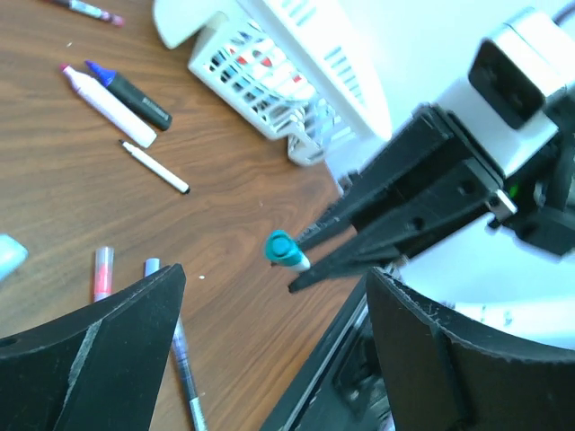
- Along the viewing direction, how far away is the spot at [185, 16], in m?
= 0.422
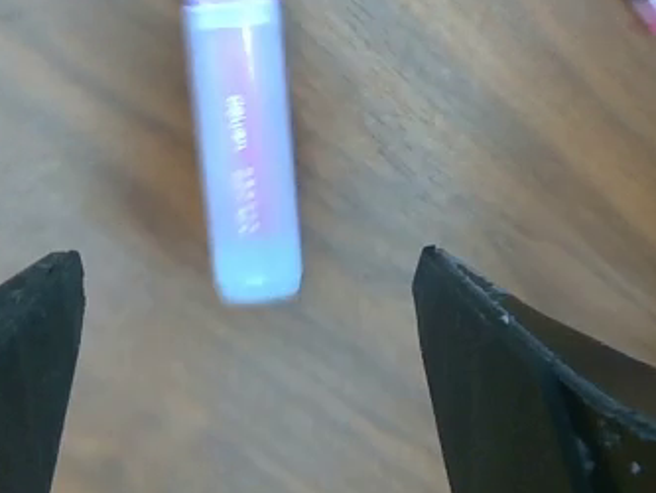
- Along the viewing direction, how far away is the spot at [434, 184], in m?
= 0.220
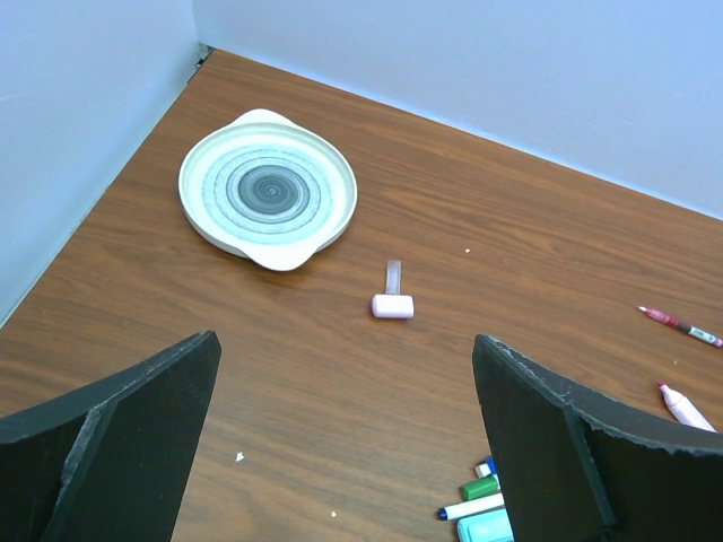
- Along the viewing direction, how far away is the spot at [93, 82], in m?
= 0.430
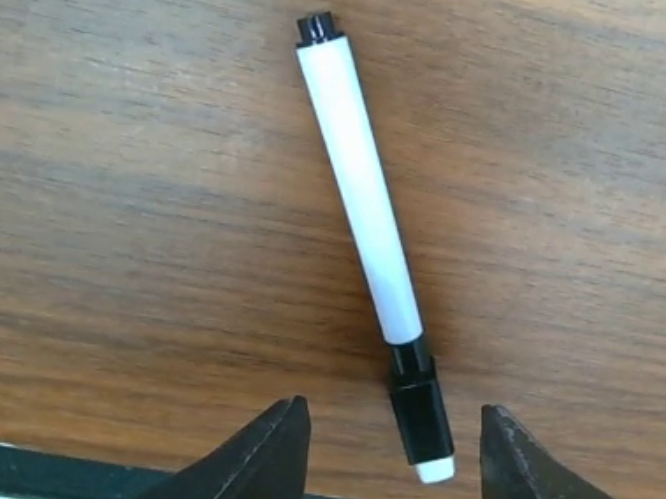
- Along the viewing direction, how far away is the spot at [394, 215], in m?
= 0.155
